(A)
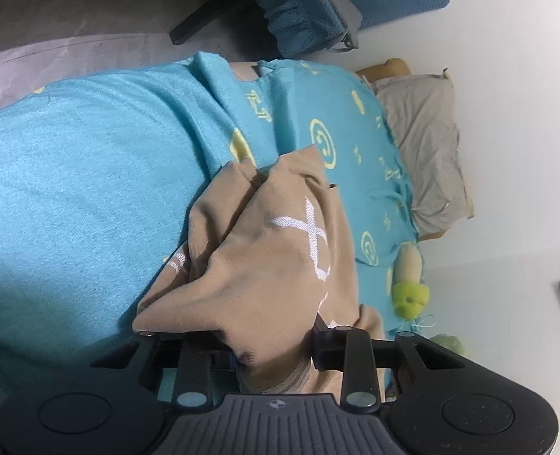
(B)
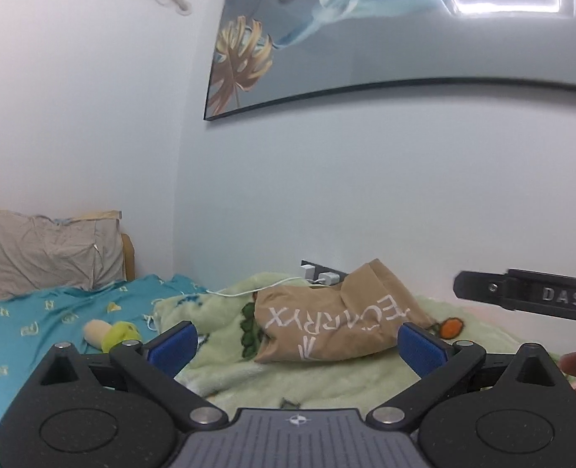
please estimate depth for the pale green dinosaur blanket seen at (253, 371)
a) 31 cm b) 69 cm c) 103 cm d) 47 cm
d

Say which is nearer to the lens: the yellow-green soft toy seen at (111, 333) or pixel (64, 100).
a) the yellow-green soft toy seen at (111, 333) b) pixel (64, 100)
a

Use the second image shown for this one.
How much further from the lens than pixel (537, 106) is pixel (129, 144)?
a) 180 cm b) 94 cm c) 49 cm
b

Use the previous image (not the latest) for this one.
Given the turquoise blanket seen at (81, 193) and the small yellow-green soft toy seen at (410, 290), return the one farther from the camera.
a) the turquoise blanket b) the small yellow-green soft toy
b

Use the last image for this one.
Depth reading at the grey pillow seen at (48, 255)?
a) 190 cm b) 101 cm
b

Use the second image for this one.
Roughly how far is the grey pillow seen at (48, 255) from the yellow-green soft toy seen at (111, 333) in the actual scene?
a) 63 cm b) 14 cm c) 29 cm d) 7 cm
a

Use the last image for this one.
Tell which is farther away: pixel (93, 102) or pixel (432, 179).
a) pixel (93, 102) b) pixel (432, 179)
a

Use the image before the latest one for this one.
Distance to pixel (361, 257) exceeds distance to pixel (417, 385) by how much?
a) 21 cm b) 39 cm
b

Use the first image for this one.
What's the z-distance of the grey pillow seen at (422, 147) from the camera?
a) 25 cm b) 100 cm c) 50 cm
b

